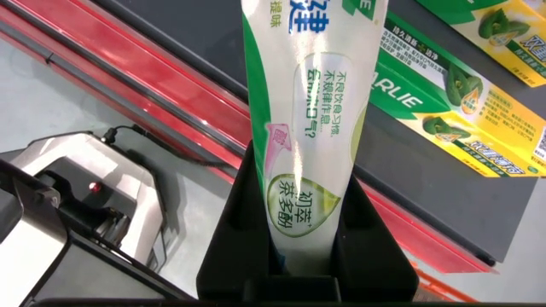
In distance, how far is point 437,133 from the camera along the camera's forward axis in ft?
0.690

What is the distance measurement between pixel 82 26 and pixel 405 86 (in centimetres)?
23.2

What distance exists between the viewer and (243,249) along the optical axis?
0.240 feet

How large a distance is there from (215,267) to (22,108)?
127.6 cm

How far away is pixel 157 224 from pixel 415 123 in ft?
2.640

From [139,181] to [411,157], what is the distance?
81.1 centimetres

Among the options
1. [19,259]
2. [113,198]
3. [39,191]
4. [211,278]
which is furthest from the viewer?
[113,198]

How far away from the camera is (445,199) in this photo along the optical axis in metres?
0.234

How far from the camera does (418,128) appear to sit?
21.8 cm

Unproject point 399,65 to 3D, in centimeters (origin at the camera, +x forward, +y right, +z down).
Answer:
(17.2, 7.9, -5.4)

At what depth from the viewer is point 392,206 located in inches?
9.03

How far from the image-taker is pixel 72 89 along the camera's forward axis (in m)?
1.002

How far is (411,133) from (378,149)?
30mm

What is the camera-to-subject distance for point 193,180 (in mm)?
1026

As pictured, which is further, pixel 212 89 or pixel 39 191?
pixel 39 191

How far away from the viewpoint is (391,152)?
0.229 m

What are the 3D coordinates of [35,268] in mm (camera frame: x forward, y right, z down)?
(275, -235, 115)

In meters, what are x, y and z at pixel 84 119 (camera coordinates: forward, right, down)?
(1.010, -0.687, -0.120)

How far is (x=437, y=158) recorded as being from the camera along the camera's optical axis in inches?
9.10

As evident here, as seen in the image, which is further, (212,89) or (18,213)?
(18,213)

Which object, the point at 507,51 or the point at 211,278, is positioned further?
the point at 507,51

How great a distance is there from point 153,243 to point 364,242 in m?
0.894

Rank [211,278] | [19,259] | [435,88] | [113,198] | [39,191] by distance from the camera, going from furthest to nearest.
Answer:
[113,198] > [39,191] > [19,259] > [435,88] > [211,278]
